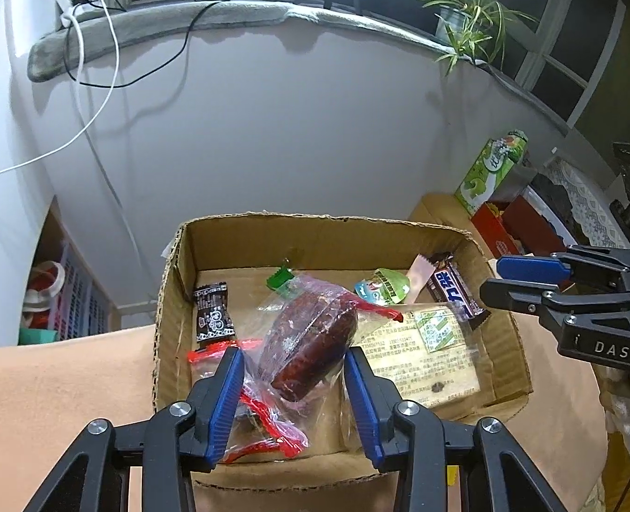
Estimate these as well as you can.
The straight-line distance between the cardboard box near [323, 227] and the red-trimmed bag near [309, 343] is 12.6 cm.
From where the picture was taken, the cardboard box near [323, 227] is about 21.5 cm away.
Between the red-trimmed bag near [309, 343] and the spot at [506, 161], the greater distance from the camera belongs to the spot at [506, 161].
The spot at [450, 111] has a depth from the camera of 57.3 cm.
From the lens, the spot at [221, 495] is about 13.0 cm away.
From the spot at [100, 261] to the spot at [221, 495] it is 69.6 cm.
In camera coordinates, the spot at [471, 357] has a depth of 19.0 cm.
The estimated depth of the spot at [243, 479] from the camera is 10.9 cm.
